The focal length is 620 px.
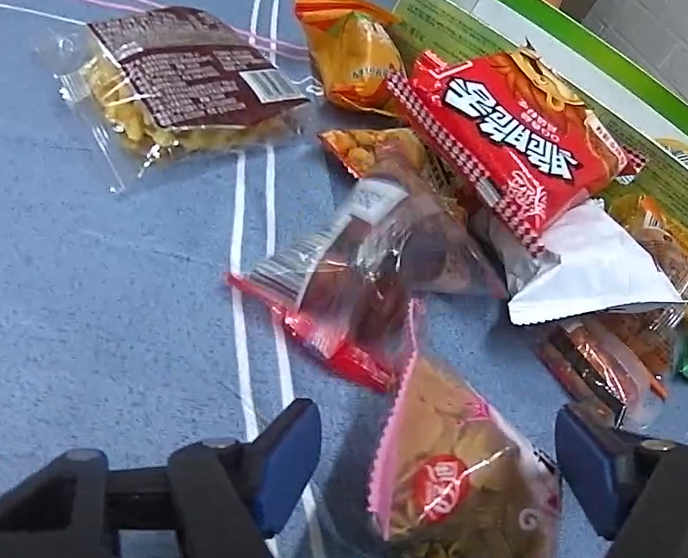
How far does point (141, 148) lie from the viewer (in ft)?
0.74

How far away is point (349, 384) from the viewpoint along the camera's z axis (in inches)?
7.77

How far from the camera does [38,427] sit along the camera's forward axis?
0.470 feet

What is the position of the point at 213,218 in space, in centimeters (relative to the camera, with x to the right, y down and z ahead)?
(-4.8, -2.2, 22.5)

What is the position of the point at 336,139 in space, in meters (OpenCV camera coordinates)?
(-0.004, -0.062, 0.272)

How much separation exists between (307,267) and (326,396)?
0.137ft

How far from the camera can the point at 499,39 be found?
0.32 m

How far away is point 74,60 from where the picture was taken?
230 millimetres

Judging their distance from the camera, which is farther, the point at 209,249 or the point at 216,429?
the point at 209,249

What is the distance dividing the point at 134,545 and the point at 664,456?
0.12 metres

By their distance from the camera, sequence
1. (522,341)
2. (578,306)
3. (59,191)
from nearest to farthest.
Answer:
(59,191) → (578,306) → (522,341)

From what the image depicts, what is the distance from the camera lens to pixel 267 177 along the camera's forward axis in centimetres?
25.7

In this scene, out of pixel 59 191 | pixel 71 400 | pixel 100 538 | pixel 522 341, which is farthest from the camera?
pixel 522 341

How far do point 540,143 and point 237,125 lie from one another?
0.12 meters

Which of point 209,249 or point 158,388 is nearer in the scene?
point 158,388

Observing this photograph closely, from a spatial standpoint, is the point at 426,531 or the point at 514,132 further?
the point at 514,132

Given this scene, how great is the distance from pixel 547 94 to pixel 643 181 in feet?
0.36

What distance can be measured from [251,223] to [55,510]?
0.522 feet

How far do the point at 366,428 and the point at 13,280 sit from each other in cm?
11.7

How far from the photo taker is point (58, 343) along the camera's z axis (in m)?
0.16

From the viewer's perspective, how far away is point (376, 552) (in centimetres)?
15.8

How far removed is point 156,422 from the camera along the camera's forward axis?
0.16 meters

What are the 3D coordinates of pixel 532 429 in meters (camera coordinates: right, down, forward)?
(0.068, 0.055, 0.215)
